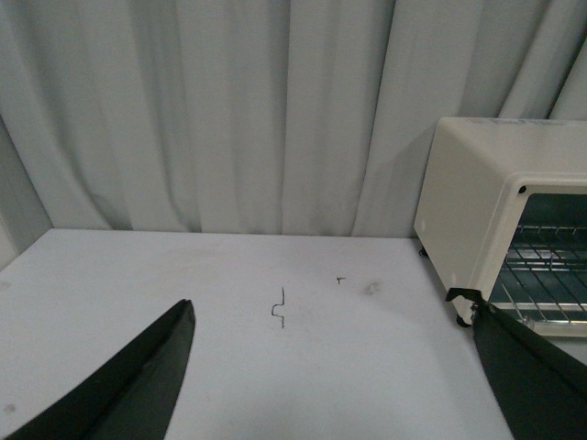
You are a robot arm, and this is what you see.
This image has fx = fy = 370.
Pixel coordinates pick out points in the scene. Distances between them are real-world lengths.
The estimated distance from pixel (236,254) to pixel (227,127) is 7 inches.
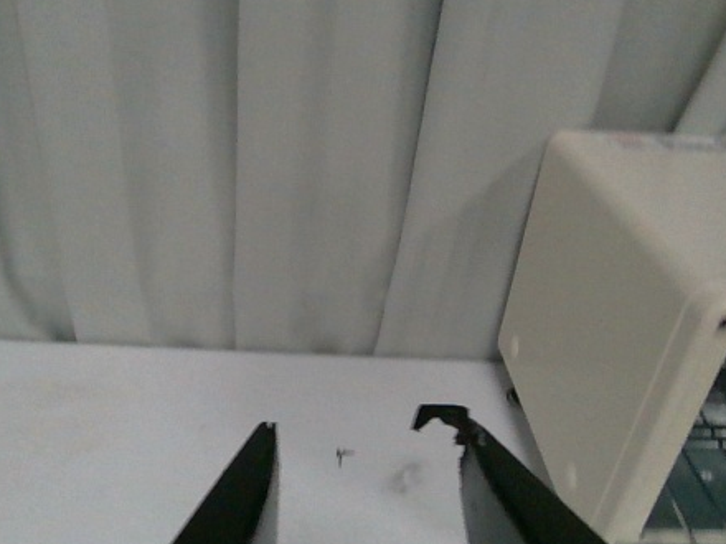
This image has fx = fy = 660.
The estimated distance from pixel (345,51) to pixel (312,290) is 7 inches.
